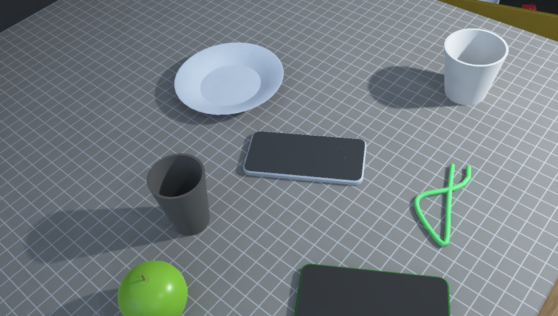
Tell me how far it is between the cup at (178, 182) and the spot at (161, 18). Round it.
About 43 cm.

How distant is the spot at (29, 196) from the plate at (229, 78)? Round it.
About 33 cm.

is the camera less than 60 cm away from the plate at (229, 78)
No.

Estimate the camera's range to the phone at (306, 157). Round it.
About 70 cm.

I need to know which is nearer the camera, the cup at (178, 182) or the spot at (146, 27).
The cup at (178, 182).

In this picture, how far from the camera is the spot at (314, 178)? Round it.
About 68 cm.

How much distance separates the camera from the spot at (184, 254)? Round it.
About 63 cm.

